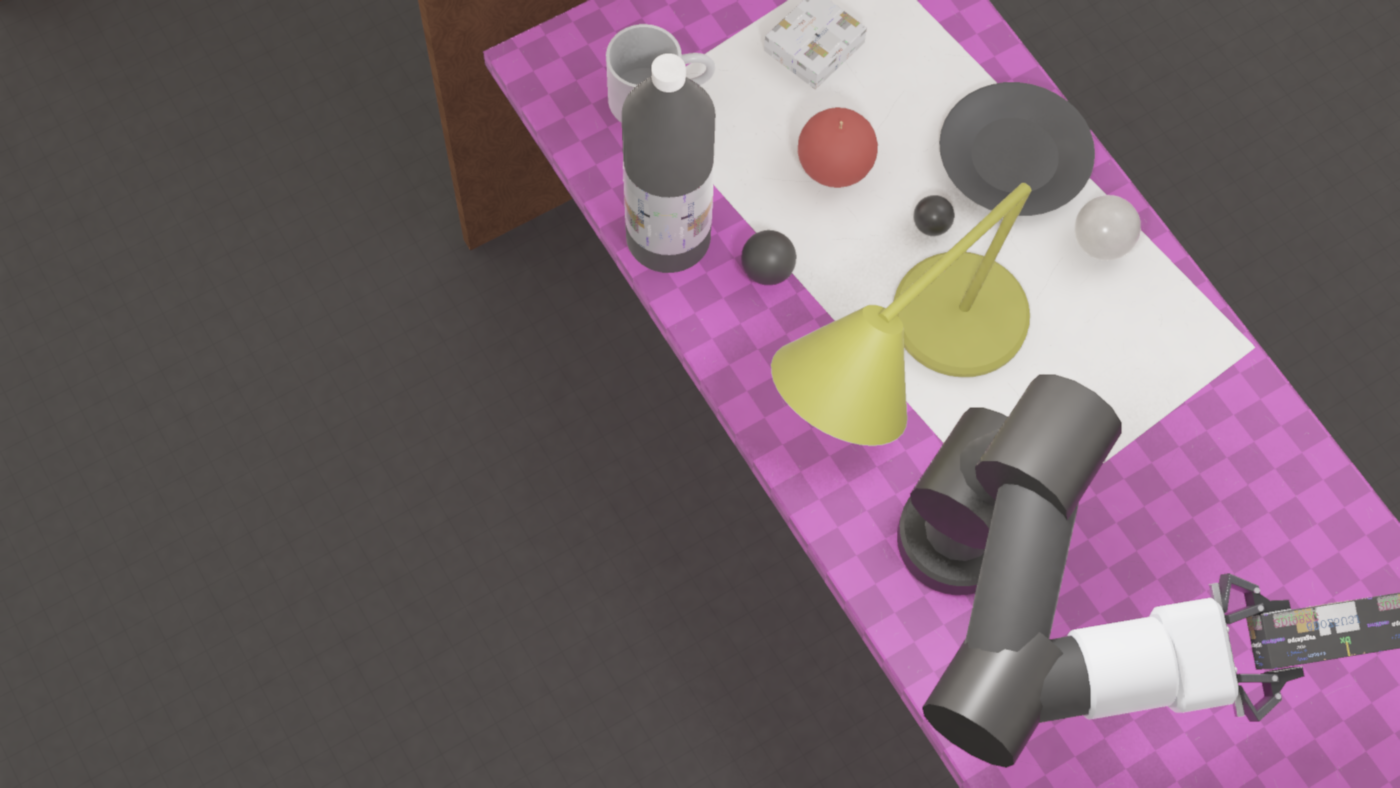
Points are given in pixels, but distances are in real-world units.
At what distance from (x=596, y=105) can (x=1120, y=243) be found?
56.8 centimetres

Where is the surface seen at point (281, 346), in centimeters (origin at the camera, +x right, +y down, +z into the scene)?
(-57.0, -6.5, 277.8)

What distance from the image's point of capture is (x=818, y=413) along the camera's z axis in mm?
1811

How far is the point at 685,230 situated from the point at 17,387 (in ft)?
3.848

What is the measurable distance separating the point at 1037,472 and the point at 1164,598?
0.376 metres

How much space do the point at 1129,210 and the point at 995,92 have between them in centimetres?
21.1

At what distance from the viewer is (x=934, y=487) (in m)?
1.786

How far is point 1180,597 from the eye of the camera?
1956 millimetres

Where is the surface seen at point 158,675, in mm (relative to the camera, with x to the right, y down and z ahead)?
(-686, 357, 2586)

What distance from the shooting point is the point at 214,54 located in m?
2.969

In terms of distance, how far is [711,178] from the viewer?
1.975 metres

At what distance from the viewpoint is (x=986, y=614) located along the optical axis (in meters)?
1.671

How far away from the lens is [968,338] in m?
2.045

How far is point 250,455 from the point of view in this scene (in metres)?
2.711

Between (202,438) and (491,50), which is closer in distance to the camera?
(491,50)

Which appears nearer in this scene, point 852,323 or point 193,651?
point 852,323

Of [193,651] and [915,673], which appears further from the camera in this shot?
[193,651]

